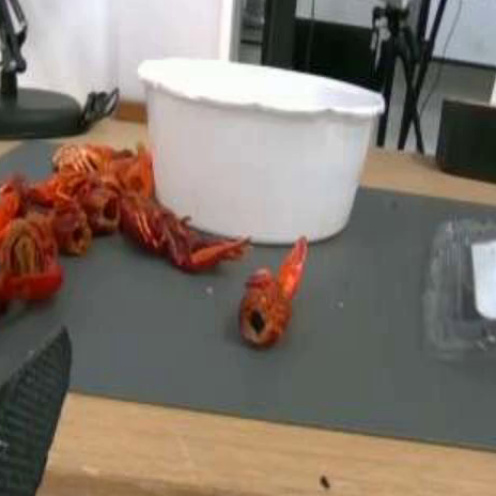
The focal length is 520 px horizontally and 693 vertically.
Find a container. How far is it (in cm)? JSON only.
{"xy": [260, 146], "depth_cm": 39.4}
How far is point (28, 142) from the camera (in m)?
0.62
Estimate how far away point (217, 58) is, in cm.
75.0
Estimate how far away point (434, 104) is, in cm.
255.0
